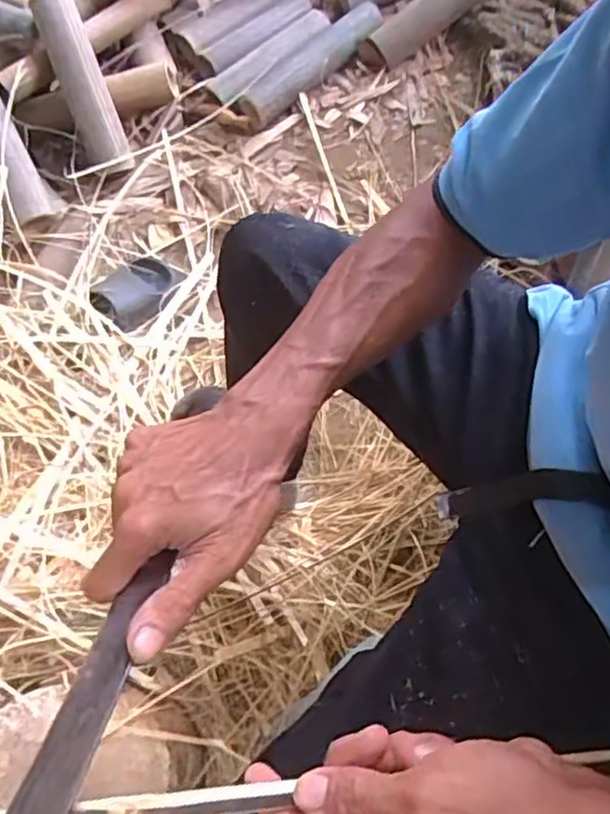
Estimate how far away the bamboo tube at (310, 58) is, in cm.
134.9
